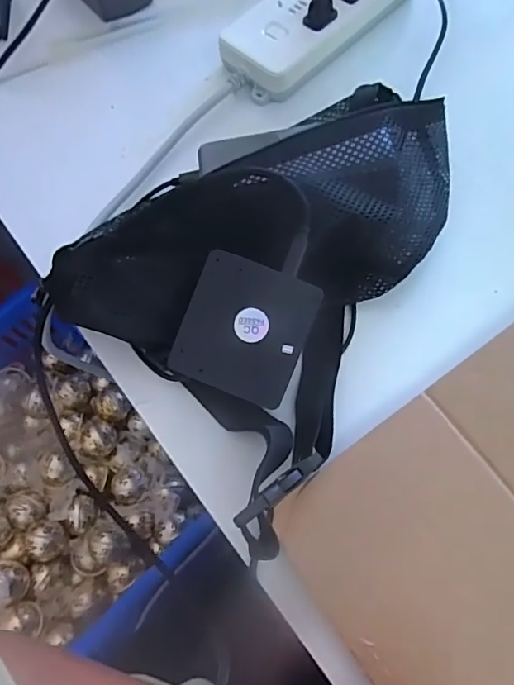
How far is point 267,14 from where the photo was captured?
43.4 cm

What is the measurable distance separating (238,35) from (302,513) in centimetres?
38.8

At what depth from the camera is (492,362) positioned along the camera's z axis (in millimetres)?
322

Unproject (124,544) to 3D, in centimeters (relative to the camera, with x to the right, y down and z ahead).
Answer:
(-18.1, 27.6, 70.1)

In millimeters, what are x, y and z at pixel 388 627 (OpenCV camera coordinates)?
(71, 153, 272)

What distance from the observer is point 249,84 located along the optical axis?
0.431 metres

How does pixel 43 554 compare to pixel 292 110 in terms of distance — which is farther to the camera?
pixel 43 554

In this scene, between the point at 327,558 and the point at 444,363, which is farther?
the point at 444,363

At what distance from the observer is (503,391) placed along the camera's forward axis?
0.314 meters

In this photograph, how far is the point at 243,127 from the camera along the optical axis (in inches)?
17.01

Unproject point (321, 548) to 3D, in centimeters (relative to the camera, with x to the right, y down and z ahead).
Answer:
(3.7, 11.9, 29.2)

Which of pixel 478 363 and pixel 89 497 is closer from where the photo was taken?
pixel 478 363

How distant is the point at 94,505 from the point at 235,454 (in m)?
0.509

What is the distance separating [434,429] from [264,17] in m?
0.370

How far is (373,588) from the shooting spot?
0.281 m

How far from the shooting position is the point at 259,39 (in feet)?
1.392

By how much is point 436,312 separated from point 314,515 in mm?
161

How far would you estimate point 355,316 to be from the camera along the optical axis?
34.9cm

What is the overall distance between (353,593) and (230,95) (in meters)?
0.393

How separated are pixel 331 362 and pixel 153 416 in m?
0.124

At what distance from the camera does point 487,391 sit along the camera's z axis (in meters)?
0.315

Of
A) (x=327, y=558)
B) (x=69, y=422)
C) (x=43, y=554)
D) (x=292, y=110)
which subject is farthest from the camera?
(x=69, y=422)

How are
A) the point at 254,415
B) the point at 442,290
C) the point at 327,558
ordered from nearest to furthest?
1. the point at 327,558
2. the point at 254,415
3. the point at 442,290
